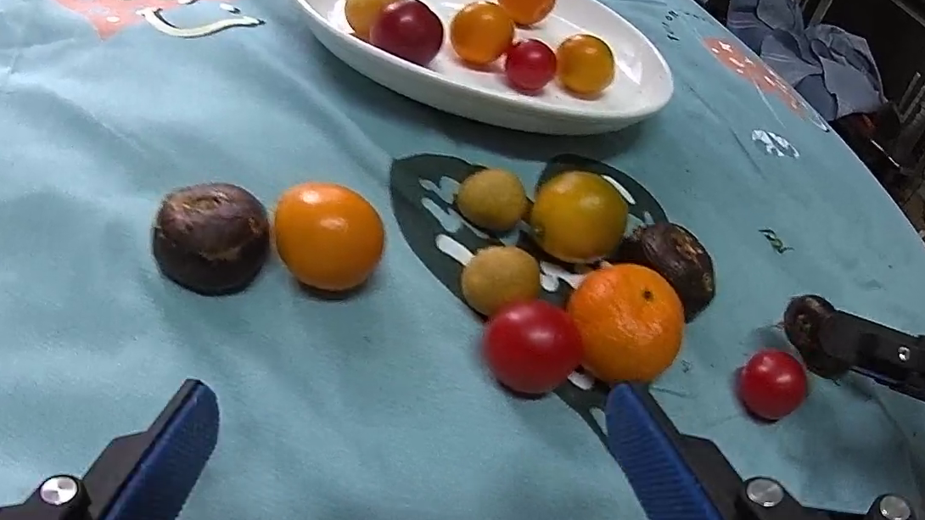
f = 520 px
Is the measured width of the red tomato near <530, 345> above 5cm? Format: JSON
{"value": false}
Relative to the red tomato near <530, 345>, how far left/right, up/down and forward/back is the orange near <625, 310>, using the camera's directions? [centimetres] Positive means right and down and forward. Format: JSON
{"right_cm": 3.4, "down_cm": -0.9, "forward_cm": 0.8}
